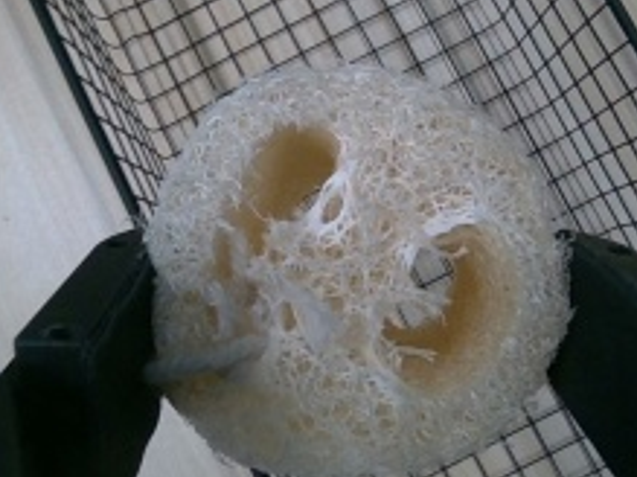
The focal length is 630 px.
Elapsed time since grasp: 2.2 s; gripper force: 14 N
> please estimate depth for the spot at pixel column 527, row 74
Measure in cm. Roughly is fine.
25
> is the loofah at column 356, row 269 further away than 20 cm from cam
Nope.
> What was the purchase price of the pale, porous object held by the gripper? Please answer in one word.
Unknown
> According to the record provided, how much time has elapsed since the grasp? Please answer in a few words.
2.2 seconds
> How far away from the viewer does the spot at pixel column 263, row 449 sit in cm? Roughly is fine.
7
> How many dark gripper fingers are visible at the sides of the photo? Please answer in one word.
Two
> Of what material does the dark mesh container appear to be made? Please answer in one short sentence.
It appears to be made of metal wire.
